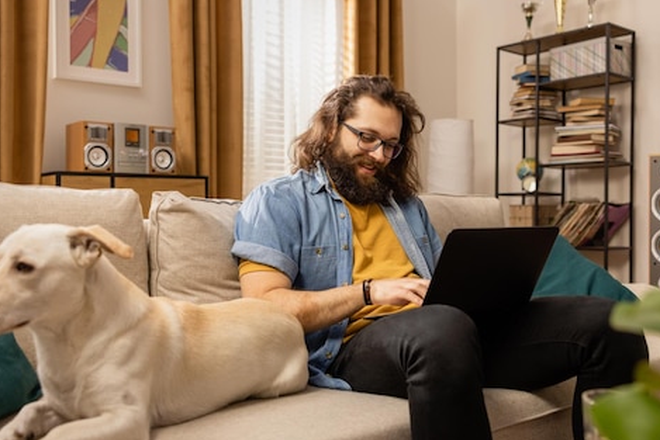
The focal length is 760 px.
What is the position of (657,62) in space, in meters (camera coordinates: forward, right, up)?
(4.30, 1.82, 0.88)

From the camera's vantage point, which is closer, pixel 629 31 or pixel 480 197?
pixel 480 197

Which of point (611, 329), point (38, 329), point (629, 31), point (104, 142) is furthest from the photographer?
point (629, 31)

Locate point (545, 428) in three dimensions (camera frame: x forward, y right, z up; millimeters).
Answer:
(1777, 498, -483)

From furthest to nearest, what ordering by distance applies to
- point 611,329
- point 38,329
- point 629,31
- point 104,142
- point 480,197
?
point 629,31 > point 104,142 > point 480,197 > point 611,329 > point 38,329

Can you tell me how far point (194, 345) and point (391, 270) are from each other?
2.24 feet

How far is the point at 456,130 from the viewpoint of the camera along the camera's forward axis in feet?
15.0

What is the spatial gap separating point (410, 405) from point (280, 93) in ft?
10.6

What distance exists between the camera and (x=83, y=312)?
1.27 metres

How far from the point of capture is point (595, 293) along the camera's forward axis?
2.30 m

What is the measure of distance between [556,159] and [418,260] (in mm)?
2703

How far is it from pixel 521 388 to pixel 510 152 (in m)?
3.42

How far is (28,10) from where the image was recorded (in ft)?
11.3

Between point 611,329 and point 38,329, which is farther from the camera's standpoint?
point 611,329

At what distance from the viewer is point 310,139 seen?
7.24ft

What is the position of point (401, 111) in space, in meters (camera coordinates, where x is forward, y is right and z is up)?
(2.26, 0.21, 0.32)

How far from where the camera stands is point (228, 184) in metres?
4.05

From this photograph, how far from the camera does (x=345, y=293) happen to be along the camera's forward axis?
1.74 metres

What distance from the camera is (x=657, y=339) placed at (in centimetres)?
234

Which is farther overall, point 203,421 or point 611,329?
point 611,329

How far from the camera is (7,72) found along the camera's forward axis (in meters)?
3.33

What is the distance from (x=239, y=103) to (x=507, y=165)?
76.6 inches

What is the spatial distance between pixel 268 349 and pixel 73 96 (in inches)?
102
